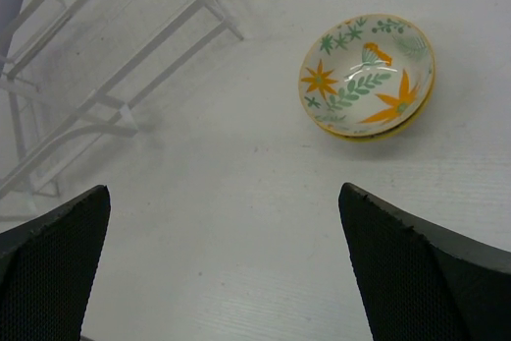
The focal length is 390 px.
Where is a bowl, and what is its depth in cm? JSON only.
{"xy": [368, 72], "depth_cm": 38.7}
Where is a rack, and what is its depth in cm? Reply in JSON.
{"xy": [138, 10], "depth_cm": 63.4}
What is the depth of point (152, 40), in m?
0.44
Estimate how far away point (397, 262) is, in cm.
9.8
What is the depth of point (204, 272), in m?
0.45
